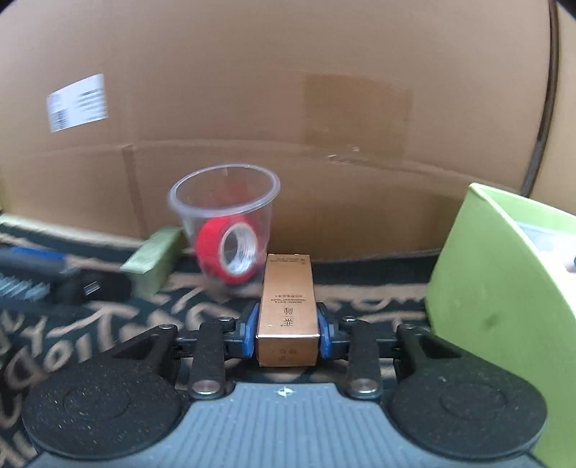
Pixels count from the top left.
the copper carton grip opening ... 27 mm.
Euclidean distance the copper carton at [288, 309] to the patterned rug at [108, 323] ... 121 mm.
